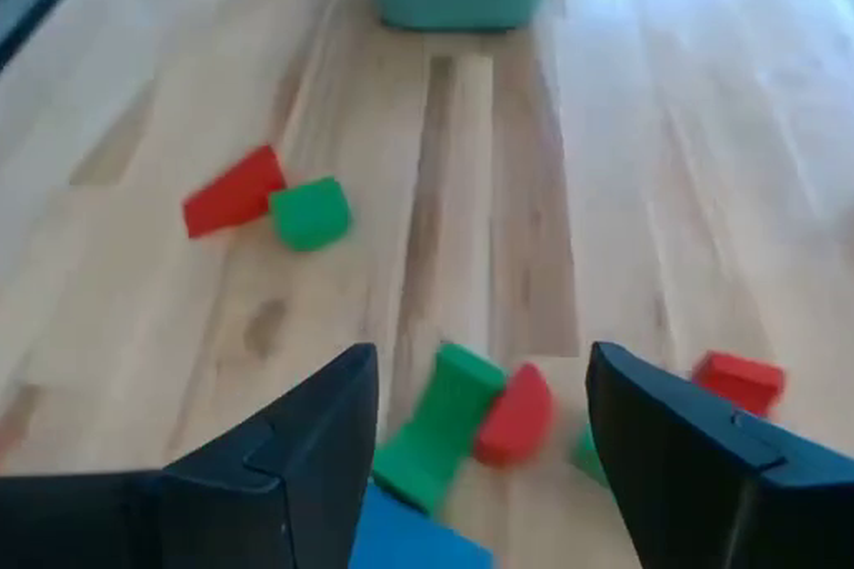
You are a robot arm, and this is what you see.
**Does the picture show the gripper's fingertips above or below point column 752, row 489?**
The gripper's fingertips appear above point column 752, row 489 in the picture.

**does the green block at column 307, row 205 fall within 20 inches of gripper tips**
yes

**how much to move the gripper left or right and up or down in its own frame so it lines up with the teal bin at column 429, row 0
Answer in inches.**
The sideways and vertical offset from the gripper's axis to the teal bin at column 429, row 0 is 0.7 inches to the left and 4.0 inches up.

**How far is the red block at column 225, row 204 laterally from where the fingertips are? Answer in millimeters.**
Close to 128 millimeters to the left.

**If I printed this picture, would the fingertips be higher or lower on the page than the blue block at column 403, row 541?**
In the picture, the fingertips appear higher than the blue block at column 403, row 541.

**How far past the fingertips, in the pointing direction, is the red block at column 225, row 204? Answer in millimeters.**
The red block at column 225, row 204: 196 millimeters.

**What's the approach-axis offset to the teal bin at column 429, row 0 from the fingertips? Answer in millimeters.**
Around 322 millimeters forward.

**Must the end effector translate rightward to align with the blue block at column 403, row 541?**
no

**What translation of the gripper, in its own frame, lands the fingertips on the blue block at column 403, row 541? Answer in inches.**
Shift 0.9 inches to the left, 4.3 inches down and 2.3 inches forward.

